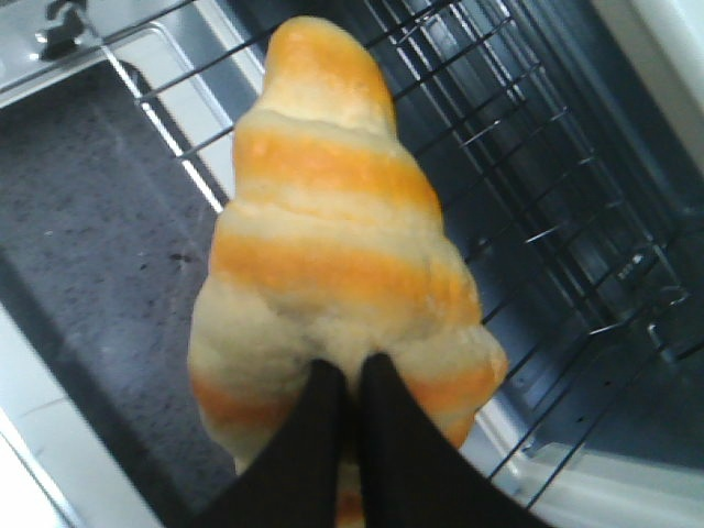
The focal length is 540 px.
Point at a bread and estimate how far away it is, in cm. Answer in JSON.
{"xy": [336, 266], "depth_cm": 11.0}
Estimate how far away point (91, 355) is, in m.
0.227
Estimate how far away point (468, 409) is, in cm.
12.1
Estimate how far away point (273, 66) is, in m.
0.134
